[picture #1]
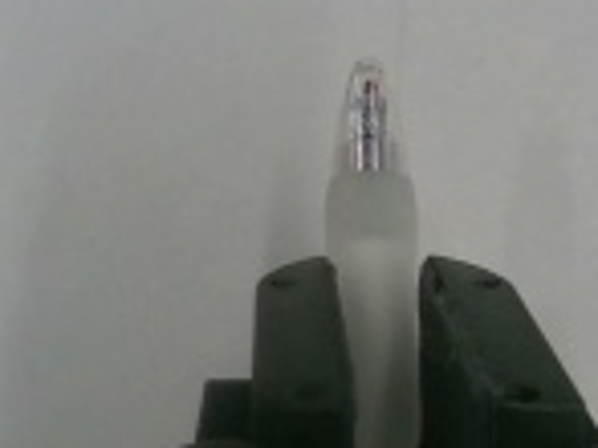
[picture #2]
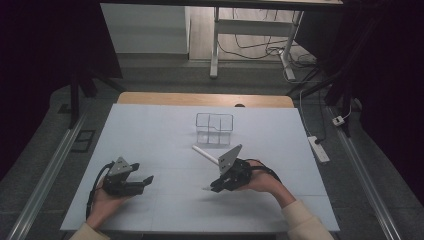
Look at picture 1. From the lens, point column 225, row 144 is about 0.18 m away.
